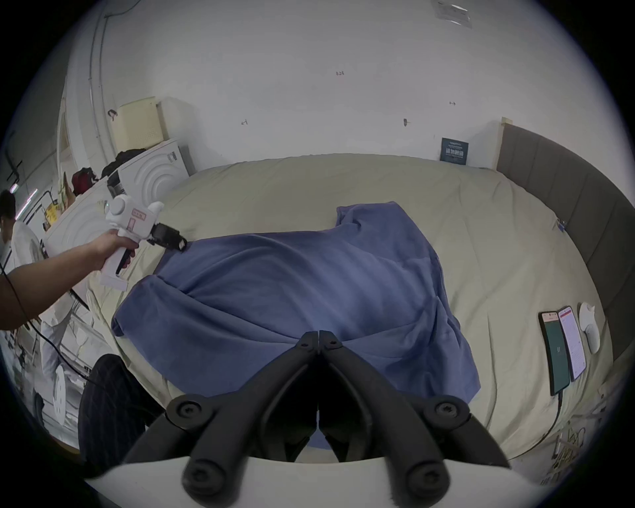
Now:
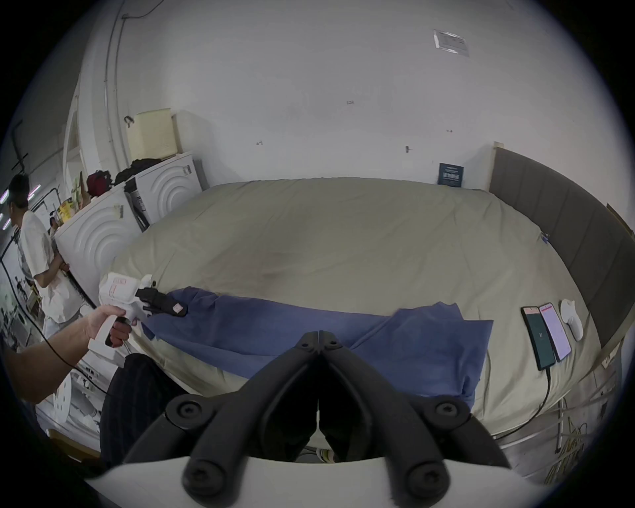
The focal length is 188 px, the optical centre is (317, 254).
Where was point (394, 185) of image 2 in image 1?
[390, 161]
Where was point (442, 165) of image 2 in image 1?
[444, 140]
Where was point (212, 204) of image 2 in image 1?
[193, 190]
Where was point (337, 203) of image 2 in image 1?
[321, 180]
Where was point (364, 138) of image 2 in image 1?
[357, 111]
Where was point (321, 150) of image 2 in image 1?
[309, 127]
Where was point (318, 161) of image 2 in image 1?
[307, 138]
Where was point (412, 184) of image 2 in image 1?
[411, 160]
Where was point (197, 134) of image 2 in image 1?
[182, 119]
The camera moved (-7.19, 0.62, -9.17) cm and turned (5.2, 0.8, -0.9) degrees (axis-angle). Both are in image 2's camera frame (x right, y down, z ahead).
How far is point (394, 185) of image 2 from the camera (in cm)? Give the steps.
Match in image 1: (390, 161)
Lens distortion: too large to triangulate
Depth ~ 89.3 cm
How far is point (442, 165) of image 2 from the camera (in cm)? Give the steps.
Match in image 1: (444, 140)
Lens distortion: too large to triangulate
Depth ~ 93.2 cm
